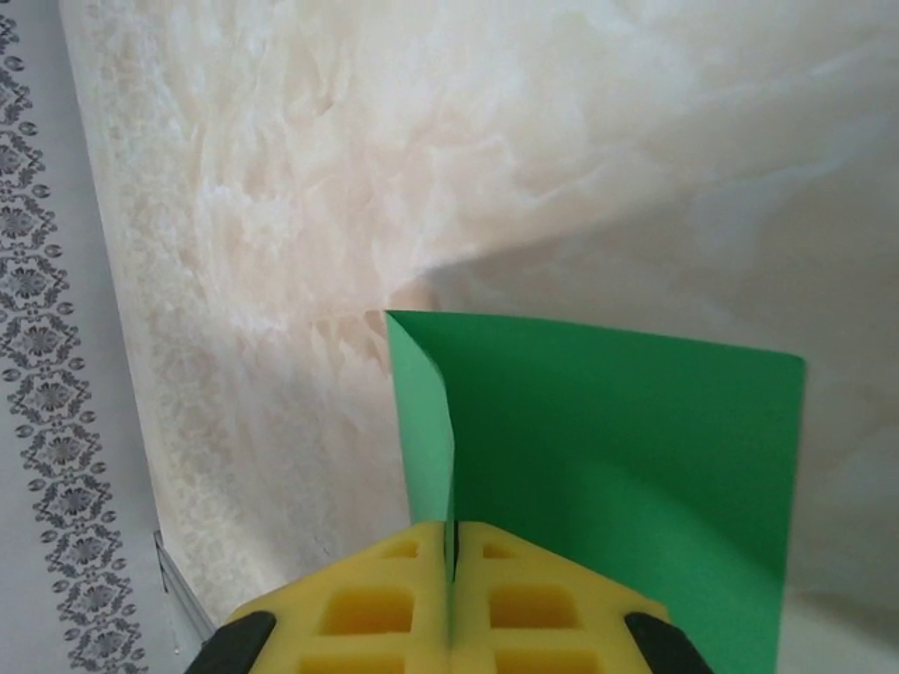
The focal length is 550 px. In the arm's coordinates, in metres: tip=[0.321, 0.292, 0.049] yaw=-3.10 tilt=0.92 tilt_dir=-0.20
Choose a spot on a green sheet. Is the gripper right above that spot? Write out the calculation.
Green sheet: at (635, 452)
Where the gripper would land: (586, 485)
Error right in the picture ~ 0.010 m
Error up in the picture ~ 0.011 m
Picture right, in the arm's axes = (cos(yaw), sin(yaw)) = (cos(-3.10), sin(-3.10)) = (-0.999, -0.042)
Picture up, in the arm's axes = (-sin(yaw), cos(yaw)) = (0.042, -0.999)
Move = error right * picture right + error up * picture up = 0.010 * (-0.999, -0.042) + 0.011 * (0.042, -0.999) = (-0.010, -0.011) m
New position = tip + move = (0.321, 0.292) + (-0.010, -0.011) = (0.311, 0.281) m
Length of the move = sqrt((-0.010)**2 + (-0.011)**2) = 0.015 m
Lined up (within 0.02 m)? 0.015 < 0.02, so yes
